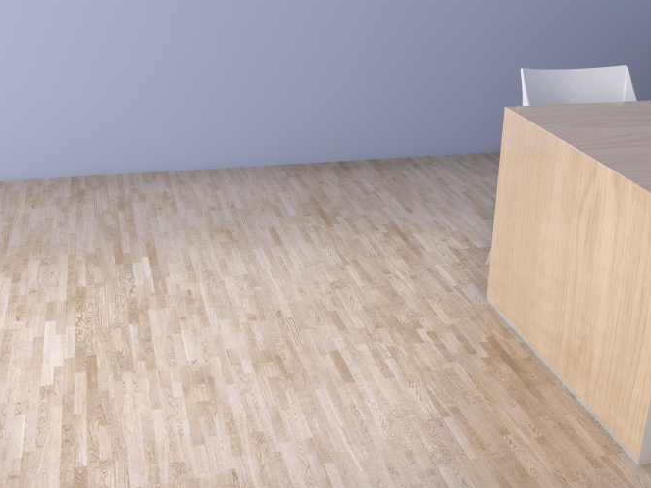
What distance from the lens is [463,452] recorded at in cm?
230

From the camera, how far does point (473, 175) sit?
4.44 m

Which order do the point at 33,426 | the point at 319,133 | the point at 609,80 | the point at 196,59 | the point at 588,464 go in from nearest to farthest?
the point at 588,464, the point at 33,426, the point at 609,80, the point at 196,59, the point at 319,133

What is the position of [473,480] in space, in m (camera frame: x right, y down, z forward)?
(0.38, 0.61, 2.19)

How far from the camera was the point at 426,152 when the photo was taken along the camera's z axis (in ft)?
15.5

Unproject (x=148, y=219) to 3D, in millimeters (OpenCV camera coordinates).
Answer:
(-761, -103, 3826)

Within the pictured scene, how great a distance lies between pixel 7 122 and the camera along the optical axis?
4166 mm

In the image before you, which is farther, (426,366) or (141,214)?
(141,214)

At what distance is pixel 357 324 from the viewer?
2.96 m

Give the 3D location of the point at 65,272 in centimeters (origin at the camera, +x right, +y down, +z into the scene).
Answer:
(-97, 11, 333)

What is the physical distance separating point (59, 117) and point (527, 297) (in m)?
2.50

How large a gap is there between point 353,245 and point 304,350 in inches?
34.6

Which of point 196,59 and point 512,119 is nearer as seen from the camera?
point 512,119

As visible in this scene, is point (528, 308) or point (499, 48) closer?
point (528, 308)

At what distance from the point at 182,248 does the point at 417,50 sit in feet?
5.72

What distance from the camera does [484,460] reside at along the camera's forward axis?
227 cm

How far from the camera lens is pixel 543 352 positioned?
272cm

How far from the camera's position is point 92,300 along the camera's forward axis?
123 inches

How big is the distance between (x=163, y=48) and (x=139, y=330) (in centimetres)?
177

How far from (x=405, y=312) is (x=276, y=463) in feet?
3.09

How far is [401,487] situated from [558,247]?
886 mm

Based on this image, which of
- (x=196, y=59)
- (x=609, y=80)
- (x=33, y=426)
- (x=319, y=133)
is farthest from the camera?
(x=319, y=133)

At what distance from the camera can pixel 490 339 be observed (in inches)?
113
